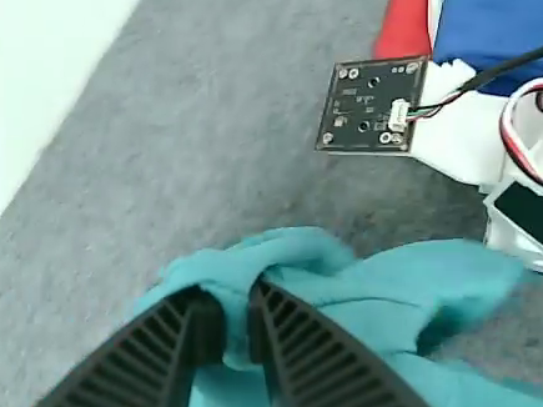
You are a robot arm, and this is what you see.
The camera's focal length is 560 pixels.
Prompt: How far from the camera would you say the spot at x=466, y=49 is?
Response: 31.2 centimeters

